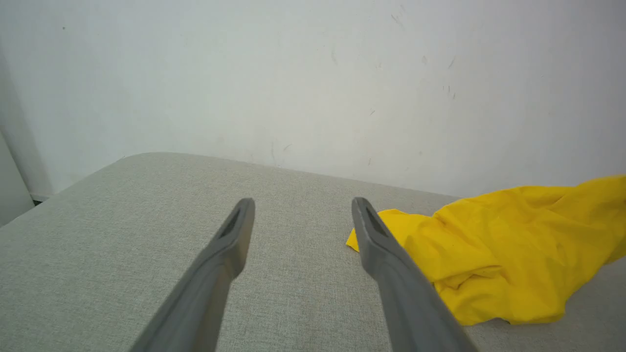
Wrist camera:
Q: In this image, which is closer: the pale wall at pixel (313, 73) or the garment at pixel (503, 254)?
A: garment
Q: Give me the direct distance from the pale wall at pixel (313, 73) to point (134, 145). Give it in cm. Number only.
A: 52.7
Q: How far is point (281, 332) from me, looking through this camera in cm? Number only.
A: 20.1
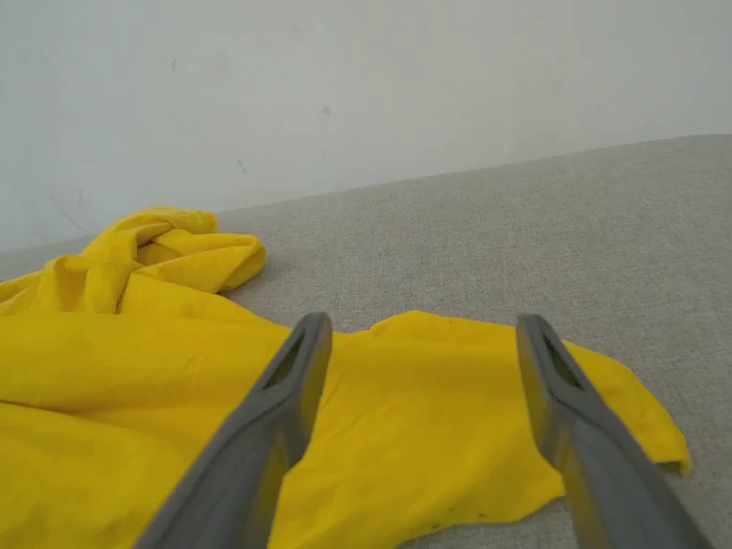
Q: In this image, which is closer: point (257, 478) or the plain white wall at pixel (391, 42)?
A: point (257, 478)
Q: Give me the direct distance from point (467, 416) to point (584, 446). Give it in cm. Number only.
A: 10.9
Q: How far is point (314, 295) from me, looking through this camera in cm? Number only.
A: 28.5
